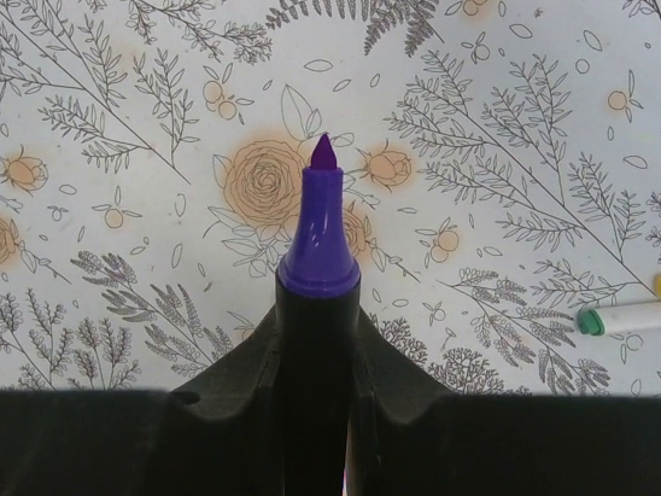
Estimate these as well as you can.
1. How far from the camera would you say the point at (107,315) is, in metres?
approx. 0.234 metres
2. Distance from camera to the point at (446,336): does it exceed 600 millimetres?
no
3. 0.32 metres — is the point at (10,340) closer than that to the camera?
yes
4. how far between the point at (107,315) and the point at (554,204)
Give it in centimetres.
approx. 22.2 centimetres
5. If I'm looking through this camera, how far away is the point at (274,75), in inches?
approx. 8.4 inches
